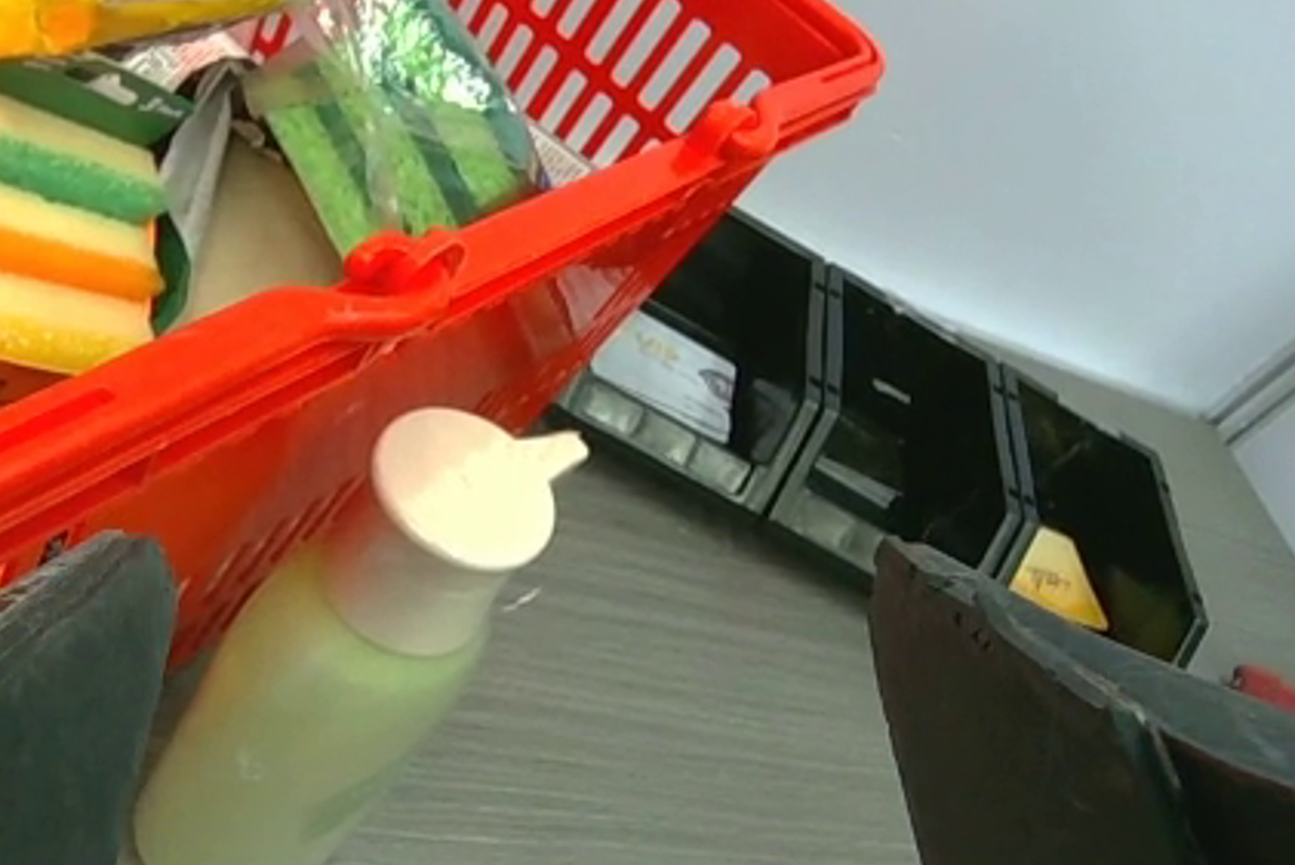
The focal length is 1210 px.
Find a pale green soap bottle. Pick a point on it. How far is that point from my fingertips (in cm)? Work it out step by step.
Where the fingertips would meet: at (517, 570), depth ≈ 14.9 cm
Pale green soap bottle: at (346, 660), depth ≈ 29.7 cm
Ahead = object depth - fingertip depth = 29.7 - 14.9 = 14.8 cm
Right of the fingertips ≈ -4.6 cm
Down from the fingertips ≈ 4.0 cm
Total distance = √(ahead² + right² + down²) = √(14.8² + (-4.6)² + 4.0²) = 16.0 cm
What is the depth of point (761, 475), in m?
0.59
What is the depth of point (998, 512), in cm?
60.9
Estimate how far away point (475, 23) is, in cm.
52.8
